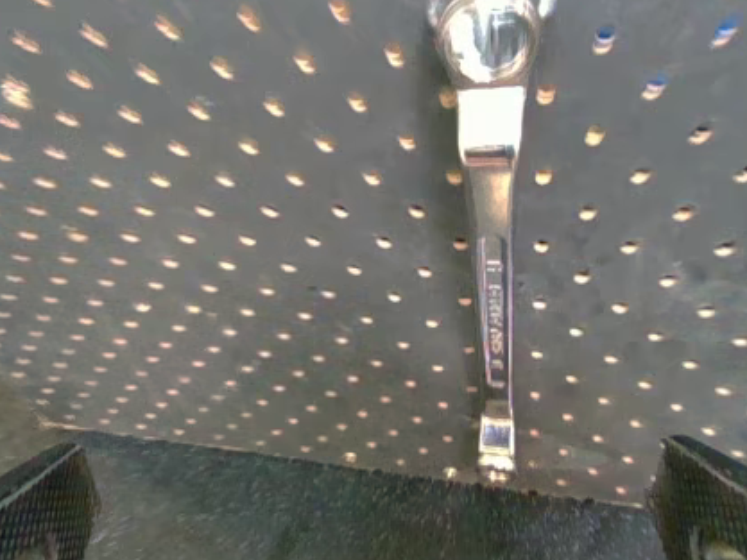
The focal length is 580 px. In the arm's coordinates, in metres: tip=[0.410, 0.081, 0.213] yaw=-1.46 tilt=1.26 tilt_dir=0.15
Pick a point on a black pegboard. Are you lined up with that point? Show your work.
Black pegboard: at (156, 210)
Spot straight below the gripper: below the picture
Gap right in the picture ≈ -0.090 m
Gap up in the picture ≈ 0.122 m
Picture right, in the arm's axes = (cos(yaw), sin(yaw)) = (cos(-1.46), sin(-1.46)) = (0.111, -0.994)
Picture up, in the arm's axes = (-sin(yaw), cos(yaw)) = (0.994, 0.111)
Move = gap right * picture right + gap up * picture up = -0.090 * (0.111, -0.994) + 0.122 * (0.994, 0.111) = (0.111, 0.103) m
New position = tip + move = (0.410, 0.081) + (0.111, 0.103) = (0.521, 0.184) m
Distance to move = sqrt(0.111^2 + 0.103^2) = 0.151 m
Lined up (within 0.02 m)? 0.151 >= 0.02, so no
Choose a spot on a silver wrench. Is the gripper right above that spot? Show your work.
Silver wrench: at (489, 247)
Spot straight below the gripper: below the picture
Gap right in the picture ≈ 0.029 m
Gap up in the picture ≈ 0.084 m
Picture right, in the arm's axes = (cos(yaw), sin(yaw)) = (cos(-1.46), sin(-1.46)) = (0.111, -0.994)
Picture up, in the arm's axes = (-sin(yaw), cos(yaw)) = (0.994, 0.111)
Move = gap right * picture right + gap up * picture up = 0.029 * (0.111, -0.994) + 0.084 * (0.994, 0.111) = (0.087, -0.020) m
New position = tip + move = (0.410, 0.081) + (0.087, -0.020) = (0.497, 0.061) m
Distance to move = sqrt(0.087^2 + (-0.020)^2) = 0.089 m
Lined up (within 0.02 m)? 0.089 >= 0.02, so no
